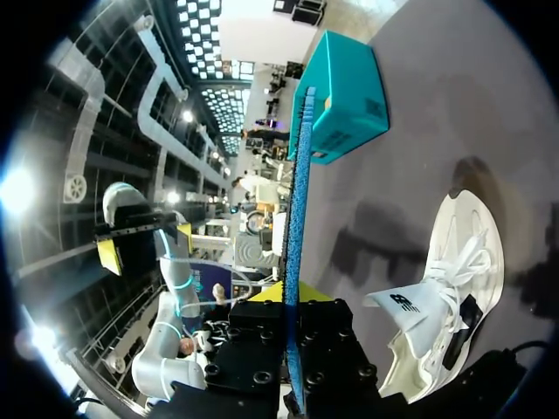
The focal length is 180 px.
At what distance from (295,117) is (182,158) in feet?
24.589

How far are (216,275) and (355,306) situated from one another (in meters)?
1.634

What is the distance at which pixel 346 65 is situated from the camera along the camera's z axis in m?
0.294

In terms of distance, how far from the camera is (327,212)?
0.627 m

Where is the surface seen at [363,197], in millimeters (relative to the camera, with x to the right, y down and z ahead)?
(175, -41, 422)

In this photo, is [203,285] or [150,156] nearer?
[203,285]

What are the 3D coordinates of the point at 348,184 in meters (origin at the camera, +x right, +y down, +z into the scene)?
(0.161, -0.085, 0.496)

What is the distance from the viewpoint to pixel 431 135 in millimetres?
216

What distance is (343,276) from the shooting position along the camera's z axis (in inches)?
19.06

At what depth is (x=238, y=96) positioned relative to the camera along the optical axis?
6048mm

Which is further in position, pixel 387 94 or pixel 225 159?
pixel 225 159

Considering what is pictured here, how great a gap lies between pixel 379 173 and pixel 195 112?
8.745 m

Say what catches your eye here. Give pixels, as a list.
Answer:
- shoe [454, 279]
- insole [297, 226]

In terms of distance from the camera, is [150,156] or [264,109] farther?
[264,109]

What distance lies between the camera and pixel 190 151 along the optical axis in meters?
6.815

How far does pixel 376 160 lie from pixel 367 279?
0.273 meters

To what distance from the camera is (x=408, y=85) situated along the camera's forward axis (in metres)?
0.240

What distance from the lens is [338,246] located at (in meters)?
0.538
